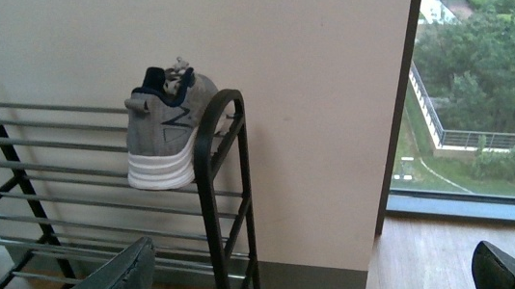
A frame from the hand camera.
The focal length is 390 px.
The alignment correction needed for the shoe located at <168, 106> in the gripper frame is 5.5 inches left and 3.6 inches down.
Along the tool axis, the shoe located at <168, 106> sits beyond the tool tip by 13.2 inches.
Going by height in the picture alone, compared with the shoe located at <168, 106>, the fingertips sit lower.
